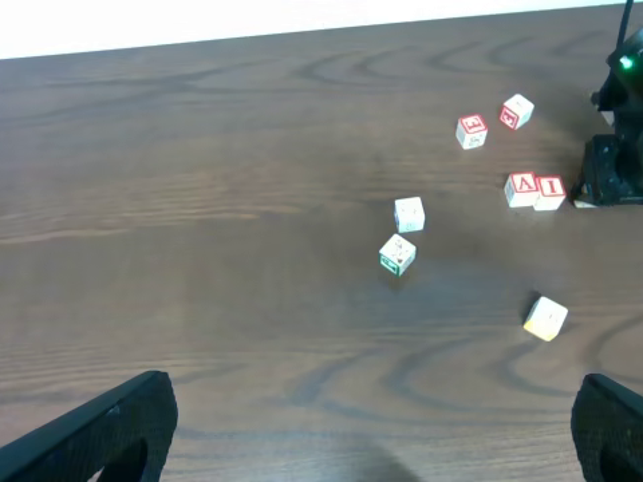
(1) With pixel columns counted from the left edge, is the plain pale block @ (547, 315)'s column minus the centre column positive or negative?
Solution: Positive.
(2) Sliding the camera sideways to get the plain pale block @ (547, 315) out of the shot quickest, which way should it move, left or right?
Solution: Left.
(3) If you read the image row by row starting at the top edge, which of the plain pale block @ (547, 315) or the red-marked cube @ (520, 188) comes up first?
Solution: The red-marked cube.
